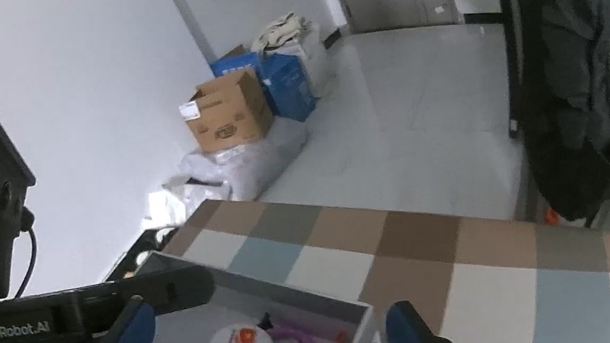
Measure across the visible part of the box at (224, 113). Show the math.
Real span ≈ 29.1 cm
Edges: (190, 128), (264, 97)
Span in the image = √((264 − 190)² + (128 − 97)²) = 80 px
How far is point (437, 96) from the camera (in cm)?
114.2
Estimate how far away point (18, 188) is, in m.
0.159
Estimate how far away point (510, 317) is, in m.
0.156
